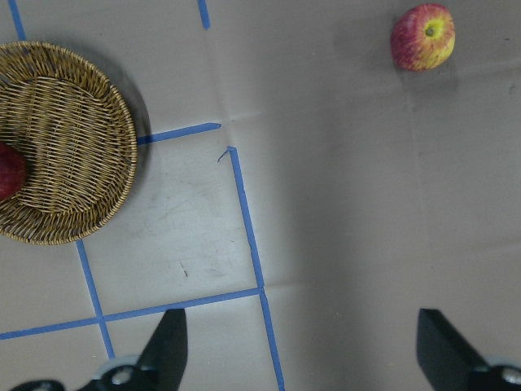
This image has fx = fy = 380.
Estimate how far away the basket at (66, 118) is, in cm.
47.0
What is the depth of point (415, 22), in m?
0.420
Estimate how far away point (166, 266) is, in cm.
52.4
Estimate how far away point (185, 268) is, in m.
0.524
